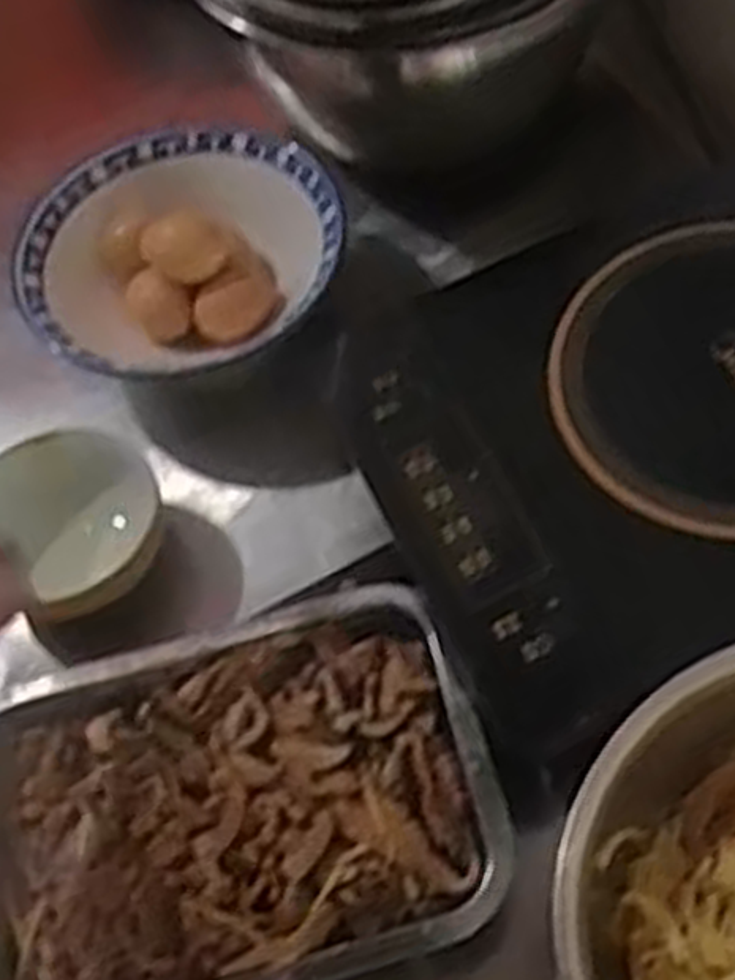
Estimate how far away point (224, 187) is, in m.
0.731
